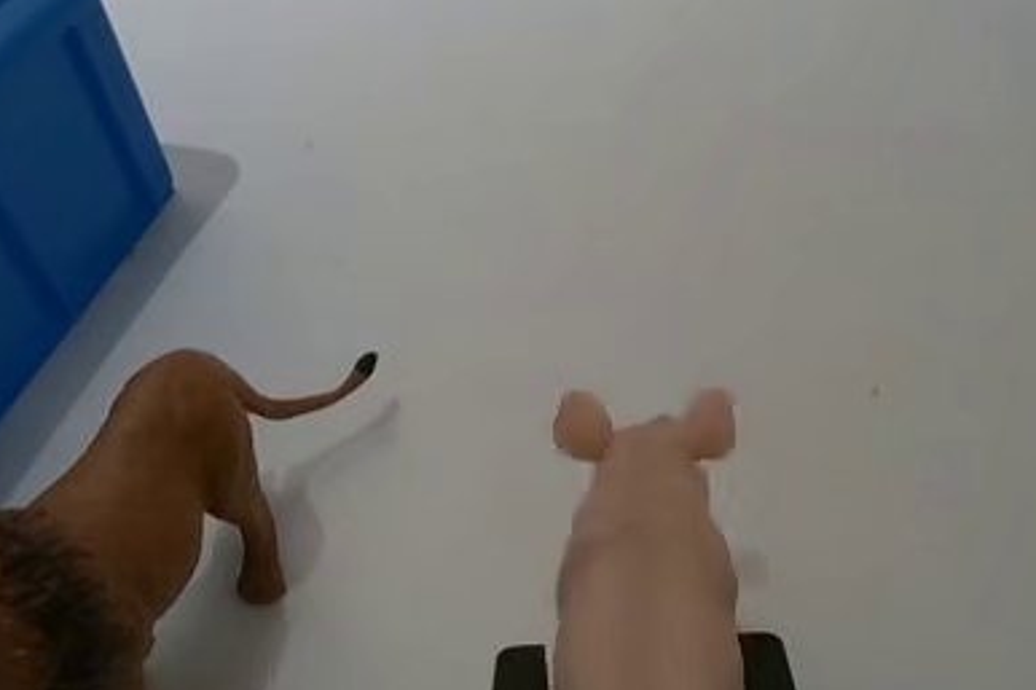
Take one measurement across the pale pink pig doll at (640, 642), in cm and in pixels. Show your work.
True span ≈ 2.8 cm
Edges: (554, 648), (736, 636)
Span in pixels = √((736 − 554)² + (648 − 636)²) = 182 px
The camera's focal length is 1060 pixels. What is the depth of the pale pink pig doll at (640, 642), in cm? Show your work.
Distance = focal length × true span ÷ span in pixels = 1060 × 2.8 ÷ 182 = 16.3 cm
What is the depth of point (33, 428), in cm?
25.0
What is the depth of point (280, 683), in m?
0.202
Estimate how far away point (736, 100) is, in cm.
32.6
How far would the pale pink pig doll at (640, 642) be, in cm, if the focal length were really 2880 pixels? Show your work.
Distance = focal length × true span ÷ span in pixels = 2880 × 2.8 ÷ 182 = 44.3 cm
